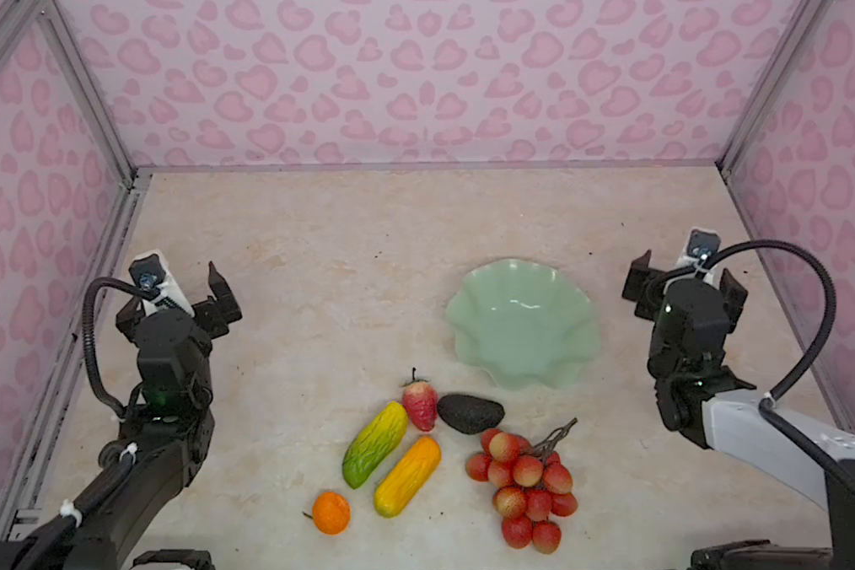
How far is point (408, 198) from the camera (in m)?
1.191
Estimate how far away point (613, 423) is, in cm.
90.8
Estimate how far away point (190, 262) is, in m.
1.099
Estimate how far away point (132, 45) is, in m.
1.062
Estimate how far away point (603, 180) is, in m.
1.222
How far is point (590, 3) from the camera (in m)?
1.016
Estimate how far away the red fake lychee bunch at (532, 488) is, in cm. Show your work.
Opposite edges: (496, 508), (567, 468)
Physical size ≈ 10.6 cm
Apparent size = √((567 - 496)² + (508 - 468)²) = 81 px
Focal length ≈ 630 px
Depth = focal length × physical size / apparent size = 630 × 10.6 / 81 = 82.4 cm
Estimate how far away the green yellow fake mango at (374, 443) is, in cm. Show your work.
Opposite edges: (341, 475), (406, 411)
Physical size ≈ 12.0 cm
Apparent size = √((406 - 341)² + (475 - 411)²) = 91 px
Depth = focal length × physical size / apparent size = 630 × 12.0 / 91 = 83.1 cm
